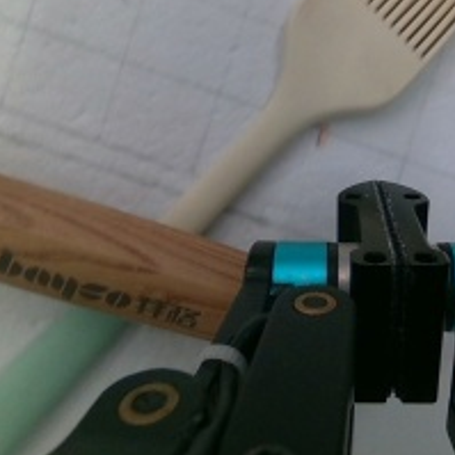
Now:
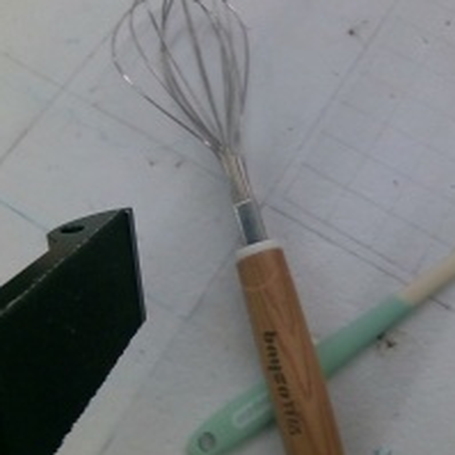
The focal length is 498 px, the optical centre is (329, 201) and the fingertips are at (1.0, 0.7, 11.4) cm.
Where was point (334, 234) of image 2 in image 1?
[26, 126]
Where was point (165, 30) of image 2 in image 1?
out of view
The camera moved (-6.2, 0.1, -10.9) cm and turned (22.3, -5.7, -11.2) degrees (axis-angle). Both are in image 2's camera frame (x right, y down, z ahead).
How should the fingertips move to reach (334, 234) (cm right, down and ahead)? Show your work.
Match in image 1: (26, 126)
Lens distortion: small
Corrected for the turn = (26, 126) rotated by (-22.3, 5.7, 11.2) degrees = (92, 270)
Disparity in x = 92 - 334 = -242 px
Pixels from centre = 92 - 329 = -237 px
Depth = (focal length * move right - pixels from centre * move ahead) / disparity = (498 * (-6.2) - (-237) * (-10.9)) / (-242) = (-3087.6 - 2583.3) / (-242) = -5670.9 / (-242) = 23.4 cm
Right of the camera = (x - centre x) * depth / focal length = (334 - 329) * 23.4 / 498 = 0.2 cm
Down from the camera = (y - centre y) * depth / focal length = (234 - 201) * 23.4 / 498 = 1.6 cm
Offset = (right, down, depth) - fingertips = (0.2, 1.6, 23.4) - (1.0, 0.7, 11.4) = (-0.8, 0.9, 12.0) cm
Is that point where the fingertips would close? no
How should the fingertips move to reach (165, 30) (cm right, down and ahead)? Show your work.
Match in image 1: out of view, so can't triangulate
Depth by eye ≈ 27.0 cm
Right of the camera = (x - centre x) * depth / focal length = (165 - 329) * 27.0 / 498 = -8.9 cm
Down from the camera = (y - centre y) * depth / focal length = (30 - 201) * 27.0 / 498 = -9.3 cm
Offset = (right, down, depth) - fingertips = (-8.9, -9.3, 27.0) - (1.0, 0.7, 11.4) = (-9.9, -10.0, 15.6) cm
Is that point where the fingertips would close? no
